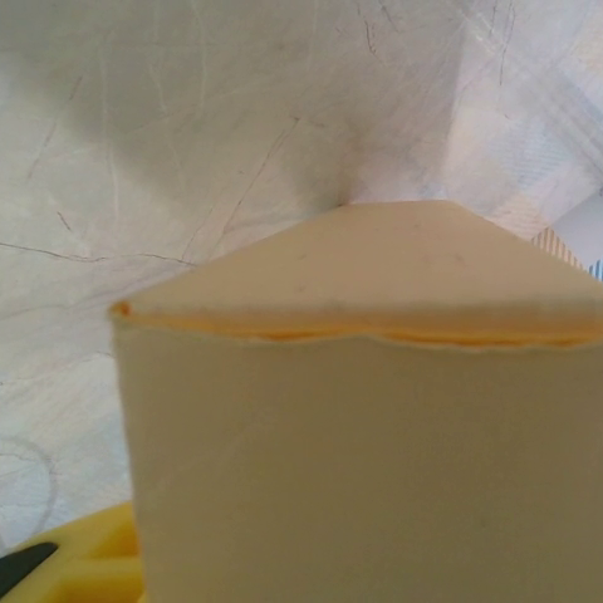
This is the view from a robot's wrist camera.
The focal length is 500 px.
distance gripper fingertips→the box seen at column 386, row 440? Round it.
2 inches
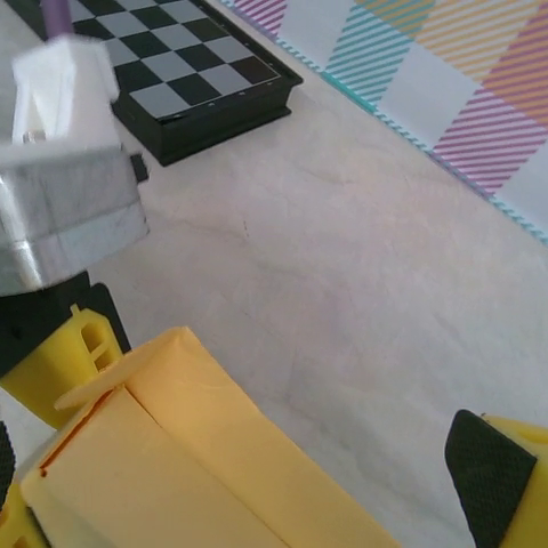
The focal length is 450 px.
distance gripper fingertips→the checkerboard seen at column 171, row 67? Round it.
17 inches
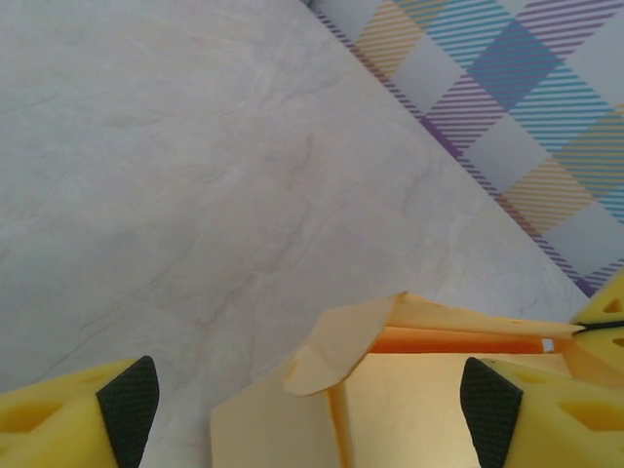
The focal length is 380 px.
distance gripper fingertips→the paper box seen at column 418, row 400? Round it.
2 inches
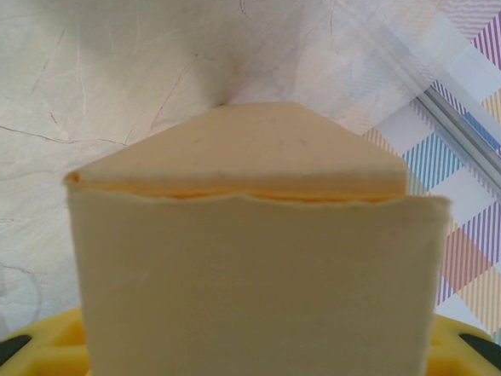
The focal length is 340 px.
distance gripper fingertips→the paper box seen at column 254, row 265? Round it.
2 inches
